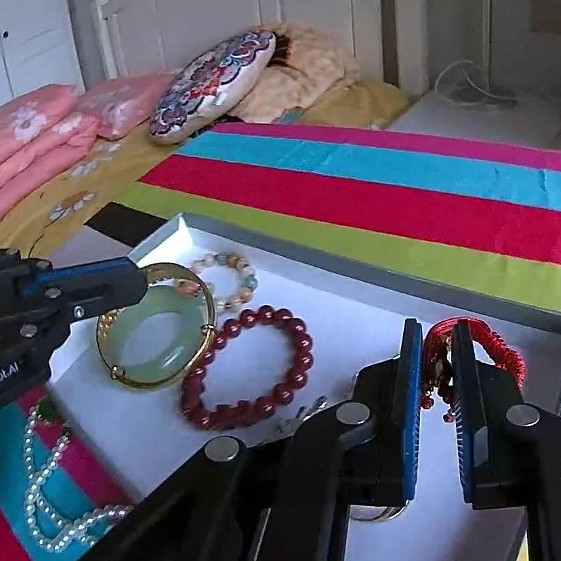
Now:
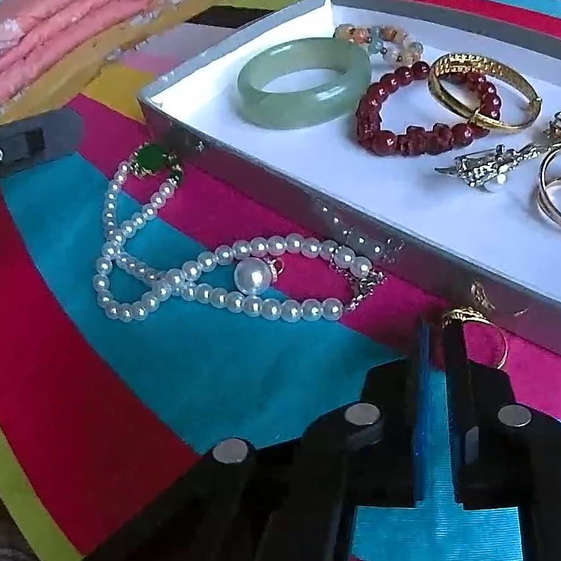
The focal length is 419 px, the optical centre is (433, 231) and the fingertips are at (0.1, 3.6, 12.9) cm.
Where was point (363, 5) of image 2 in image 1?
[211, 229]
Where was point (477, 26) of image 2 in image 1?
[306, 253]
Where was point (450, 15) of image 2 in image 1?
[284, 240]
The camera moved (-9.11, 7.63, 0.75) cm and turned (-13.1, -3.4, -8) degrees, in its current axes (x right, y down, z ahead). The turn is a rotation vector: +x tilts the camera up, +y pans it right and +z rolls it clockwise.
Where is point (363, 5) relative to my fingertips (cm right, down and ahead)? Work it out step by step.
In image 1: (211, 229)
Lens distortion: too large to triangulate
Depth by eye ≈ 26.8 cm
Right of the camera ≈ -5.0 cm
Down from the camera ≈ -16.4 cm
Offset = (right, down, depth) - fingertips = (-5.0, -16.4, 26.8) - (0.1, 3.6, 12.9) = (-5.1, -20.0, 13.9) cm
Would the fingertips close on that exact spot? no
